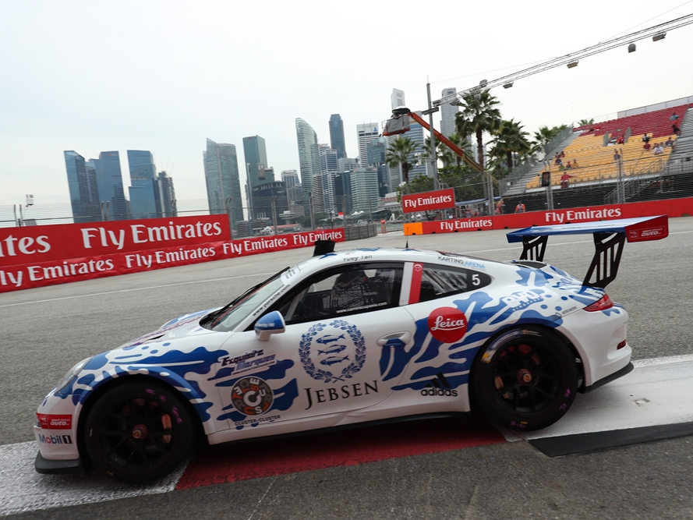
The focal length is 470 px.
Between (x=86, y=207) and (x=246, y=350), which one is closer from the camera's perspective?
(x=246, y=350)

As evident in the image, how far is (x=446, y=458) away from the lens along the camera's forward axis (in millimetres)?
2859

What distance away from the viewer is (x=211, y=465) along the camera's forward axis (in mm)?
3066

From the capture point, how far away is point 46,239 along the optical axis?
1889 cm

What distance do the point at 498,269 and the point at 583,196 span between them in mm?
25884

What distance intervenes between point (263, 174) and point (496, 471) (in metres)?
33.5

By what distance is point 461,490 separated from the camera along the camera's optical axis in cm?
252

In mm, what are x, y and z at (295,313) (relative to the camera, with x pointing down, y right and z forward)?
(343, -328, 3070)

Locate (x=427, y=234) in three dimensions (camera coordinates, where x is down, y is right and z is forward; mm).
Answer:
(-1552, 4899, 28574)

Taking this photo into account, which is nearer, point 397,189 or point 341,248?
point 341,248

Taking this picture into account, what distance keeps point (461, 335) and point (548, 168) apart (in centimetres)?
3380

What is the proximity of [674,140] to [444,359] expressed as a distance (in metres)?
37.6

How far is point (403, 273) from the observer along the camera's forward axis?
3.20 meters

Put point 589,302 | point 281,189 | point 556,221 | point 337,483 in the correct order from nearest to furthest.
1. point 337,483
2. point 589,302
3. point 556,221
4. point 281,189

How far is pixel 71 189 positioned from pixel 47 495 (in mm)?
58827

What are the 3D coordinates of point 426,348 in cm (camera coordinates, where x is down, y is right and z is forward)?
(56, 50, 298)

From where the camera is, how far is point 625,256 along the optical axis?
32.8 feet

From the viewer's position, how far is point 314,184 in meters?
32.2

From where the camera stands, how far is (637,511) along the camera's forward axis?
222 centimetres

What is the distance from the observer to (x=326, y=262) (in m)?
3.29

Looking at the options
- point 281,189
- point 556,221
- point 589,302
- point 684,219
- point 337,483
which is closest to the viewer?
point 337,483

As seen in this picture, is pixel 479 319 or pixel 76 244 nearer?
pixel 479 319

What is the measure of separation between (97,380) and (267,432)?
1066 millimetres
